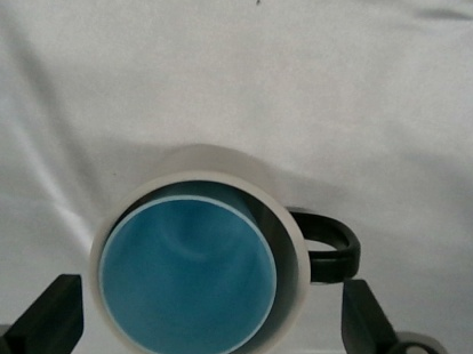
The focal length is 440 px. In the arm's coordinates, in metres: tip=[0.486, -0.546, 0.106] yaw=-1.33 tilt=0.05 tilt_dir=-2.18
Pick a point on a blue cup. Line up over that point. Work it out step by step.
Blue cup: at (187, 266)
Spot straight below the gripper: (218, 218)
Offset right in the picture ≈ -0.017 m
Offset up in the picture ≈ -0.024 m
Picture right, in the arm's axes = (cos(yaw), sin(yaw)) = (cos(-1.33), sin(-1.33)) = (0.238, -0.971)
Picture up, in the arm's axes = (-sin(yaw), cos(yaw)) = (0.971, 0.238)
Move = offset right × picture right + offset up × picture up = -0.017 × (0.238, -0.971) + (-0.024) × (0.971, 0.238) = (-0.027, 0.011) m
Goal = tip + move = (0.486, -0.546) + (-0.027, 0.011) = (0.459, -0.535) m
Distance to move = √((-0.027)² + 0.011²) = 0.029 m
Lined up before the move (within 0.02 m)? 0.029 ≥ 0.02, so no
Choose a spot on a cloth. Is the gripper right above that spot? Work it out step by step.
Cloth: at (376, 24)
Spot straight below the gripper: (218, 218)
Offset right in the picture ≈ 0.095 m
Offset up in the picture ≈ 0.111 m
Picture right, in the arm's axes = (cos(yaw), sin(yaw)) = (cos(-1.33), sin(-1.33)) = (0.238, -0.971)
Picture up, in the arm's axes = (-sin(yaw), cos(yaw)) = (0.971, 0.238)
Move = offset right × picture right + offset up × picture up = 0.095 × (0.238, -0.971) + 0.111 × (0.971, 0.238) = (0.130, -0.066) m
Goal = tip + move = (0.486, -0.546) + (0.130, -0.066) = (0.616, -0.612) m
Distance to move = √(0.130² + (-0.066)²) = 0.146 m
Lined up (within 0.02 m)? 0.146 ≥ 0.02, so no
